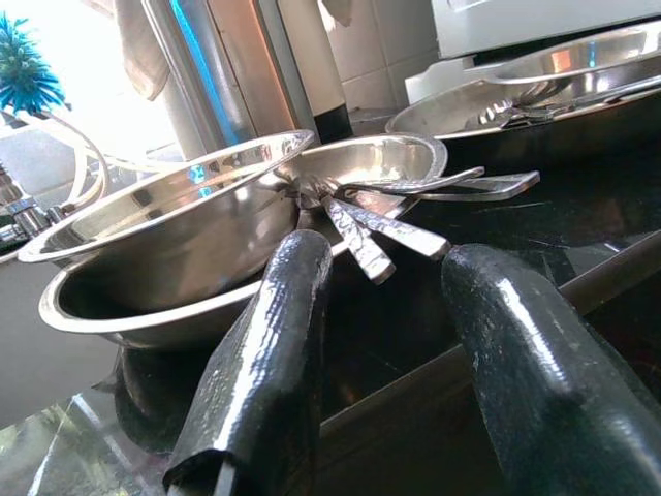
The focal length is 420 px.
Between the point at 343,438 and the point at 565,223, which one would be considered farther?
the point at 565,223

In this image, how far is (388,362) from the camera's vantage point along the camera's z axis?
0.408 ft

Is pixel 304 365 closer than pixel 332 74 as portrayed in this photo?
Yes

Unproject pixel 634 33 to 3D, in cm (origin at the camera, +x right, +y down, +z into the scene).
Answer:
(19.1, -13.2, 26.1)

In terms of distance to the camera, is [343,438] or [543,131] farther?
[543,131]

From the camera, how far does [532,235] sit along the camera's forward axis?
0.561ft

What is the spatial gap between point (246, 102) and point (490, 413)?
1.121 ft

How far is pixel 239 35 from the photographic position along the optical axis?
0.342m

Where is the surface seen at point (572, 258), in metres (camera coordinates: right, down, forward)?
(0.086, 0.006, 0.148)

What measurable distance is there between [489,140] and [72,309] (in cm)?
21.9

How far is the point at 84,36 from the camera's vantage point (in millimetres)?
506

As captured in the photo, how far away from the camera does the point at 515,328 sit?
0.065 metres

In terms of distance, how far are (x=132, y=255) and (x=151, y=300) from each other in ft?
0.081

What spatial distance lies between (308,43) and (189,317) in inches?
15.95

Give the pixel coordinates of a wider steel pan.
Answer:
(239, 300)

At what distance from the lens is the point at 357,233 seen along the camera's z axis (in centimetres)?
12.2

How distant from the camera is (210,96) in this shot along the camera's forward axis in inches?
13.99

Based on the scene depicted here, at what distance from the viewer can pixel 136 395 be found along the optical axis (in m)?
0.143
